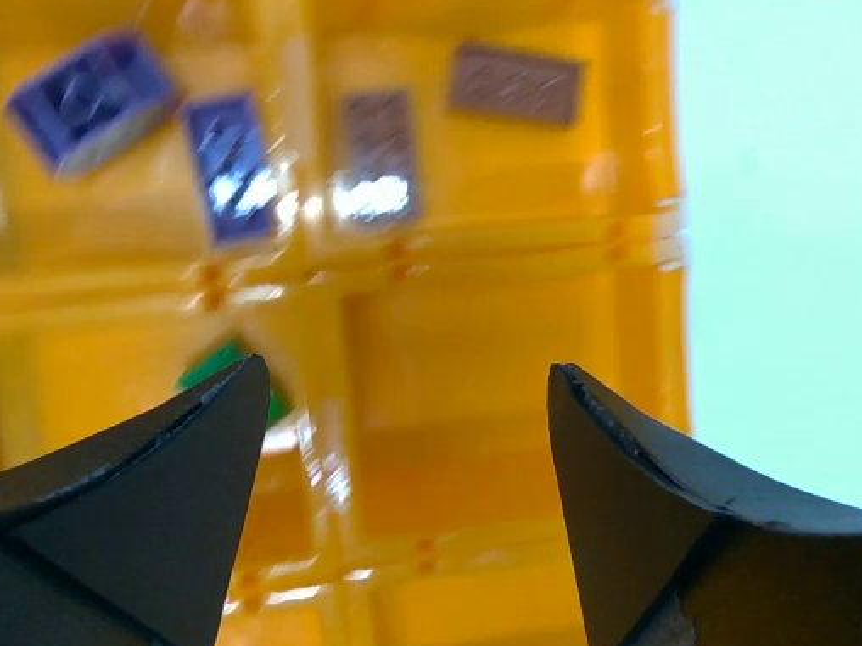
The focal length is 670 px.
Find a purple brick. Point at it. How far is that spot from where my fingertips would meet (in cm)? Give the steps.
Where the fingertips would meet: pixel (405, 374), depth ≈ 14.9 cm
Purple brick: pixel (85, 109), depth ≈ 26.9 cm
Forward = object depth - fingertip depth = 26.9 - 14.9 = 12.0 cm
Right of the fingertips ≈ -13.6 cm
Down from the fingertips ≈ -9.4 cm
Total distance = √(forward² + right² + down²) = √(12.0² + (-13.6)² + (-9.4)²) = 20.4 cm
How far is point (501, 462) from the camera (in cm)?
33.9
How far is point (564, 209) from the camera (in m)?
0.341
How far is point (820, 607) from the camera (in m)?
0.051
